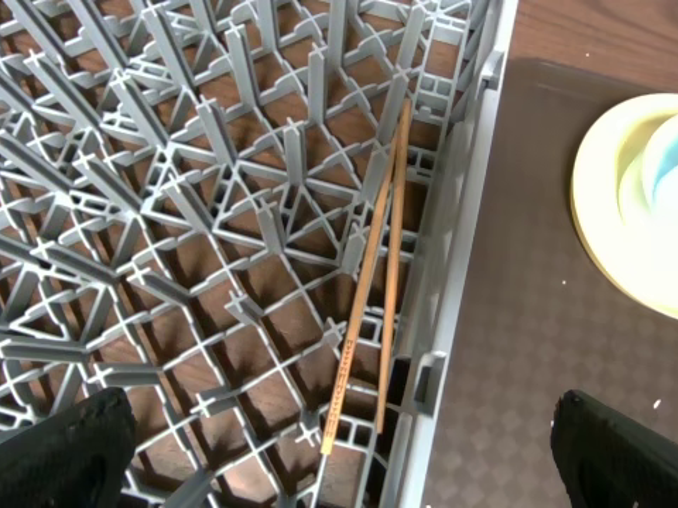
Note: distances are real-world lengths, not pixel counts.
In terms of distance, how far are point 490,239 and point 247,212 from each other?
0.601ft

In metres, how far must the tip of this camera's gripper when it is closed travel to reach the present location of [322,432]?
0.226

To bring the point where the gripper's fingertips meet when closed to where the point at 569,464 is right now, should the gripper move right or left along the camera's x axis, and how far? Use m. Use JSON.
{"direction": "right", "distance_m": 0.047}

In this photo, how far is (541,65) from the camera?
0.387 m

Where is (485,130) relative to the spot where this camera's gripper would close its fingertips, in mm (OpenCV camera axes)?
(85, -104, 166)

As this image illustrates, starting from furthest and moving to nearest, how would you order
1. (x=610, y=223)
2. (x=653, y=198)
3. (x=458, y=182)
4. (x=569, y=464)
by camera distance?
(x=610, y=223) → (x=653, y=198) → (x=458, y=182) → (x=569, y=464)

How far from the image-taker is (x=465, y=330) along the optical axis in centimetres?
33.1

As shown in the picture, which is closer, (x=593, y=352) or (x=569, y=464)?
(x=569, y=464)

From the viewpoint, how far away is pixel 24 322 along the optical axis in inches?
12.08

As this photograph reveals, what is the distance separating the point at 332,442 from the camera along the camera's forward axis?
29.5 centimetres

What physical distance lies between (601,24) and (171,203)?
402 mm

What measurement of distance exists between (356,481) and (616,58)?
1.341 feet

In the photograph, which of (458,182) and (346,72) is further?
(346,72)

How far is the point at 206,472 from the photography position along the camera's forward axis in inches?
11.64

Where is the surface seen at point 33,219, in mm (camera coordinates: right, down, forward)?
(-219, -25, 326)

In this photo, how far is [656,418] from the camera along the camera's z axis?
12.73 inches

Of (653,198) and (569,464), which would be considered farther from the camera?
(653,198)

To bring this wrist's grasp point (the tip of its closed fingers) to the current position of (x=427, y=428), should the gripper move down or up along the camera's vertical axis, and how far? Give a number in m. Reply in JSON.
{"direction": "down", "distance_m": 0.051}

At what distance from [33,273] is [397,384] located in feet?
0.858

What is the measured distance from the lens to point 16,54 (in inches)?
13.71

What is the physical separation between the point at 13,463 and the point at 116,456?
0.031m

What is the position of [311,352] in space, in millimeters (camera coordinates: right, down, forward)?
(-19, 68, 318)

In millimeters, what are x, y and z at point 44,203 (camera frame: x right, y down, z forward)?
(-213, -36, 328)

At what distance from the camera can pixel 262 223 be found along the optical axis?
0.276 m

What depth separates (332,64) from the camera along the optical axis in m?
0.361

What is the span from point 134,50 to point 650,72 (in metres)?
0.437

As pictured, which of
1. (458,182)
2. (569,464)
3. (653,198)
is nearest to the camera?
(569,464)
